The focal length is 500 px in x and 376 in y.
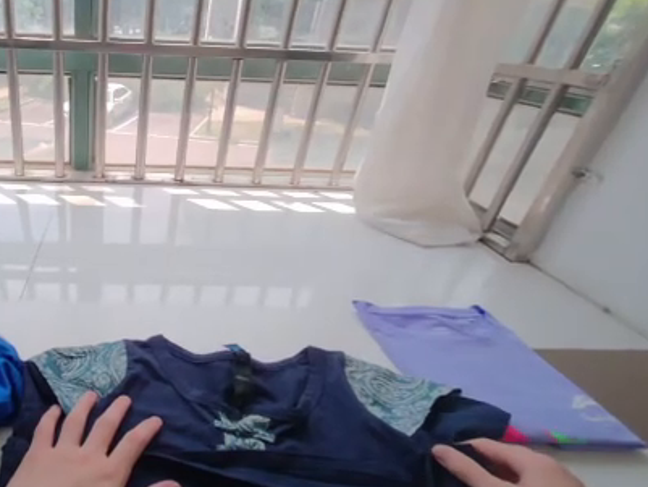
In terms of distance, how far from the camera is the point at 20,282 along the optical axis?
4.457 feet

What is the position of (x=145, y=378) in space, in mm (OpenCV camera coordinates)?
(-178, 183, 501)

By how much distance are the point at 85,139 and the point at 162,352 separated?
857 millimetres

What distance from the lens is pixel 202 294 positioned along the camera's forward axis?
59.66 inches

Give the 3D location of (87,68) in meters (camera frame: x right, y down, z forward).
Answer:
(-0.515, -0.526, 1.002)

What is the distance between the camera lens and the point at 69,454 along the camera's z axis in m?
0.38

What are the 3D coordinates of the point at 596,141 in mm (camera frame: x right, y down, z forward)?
(414, -224, 995)

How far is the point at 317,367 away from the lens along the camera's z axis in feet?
1.92

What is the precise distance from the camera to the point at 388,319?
2.278 feet

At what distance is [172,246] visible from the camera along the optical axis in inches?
53.93

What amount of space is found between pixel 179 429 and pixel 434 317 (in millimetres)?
380

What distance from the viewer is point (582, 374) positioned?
6.033 ft

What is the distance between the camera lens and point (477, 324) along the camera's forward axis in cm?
72.1

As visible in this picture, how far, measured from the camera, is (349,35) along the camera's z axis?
1175 mm
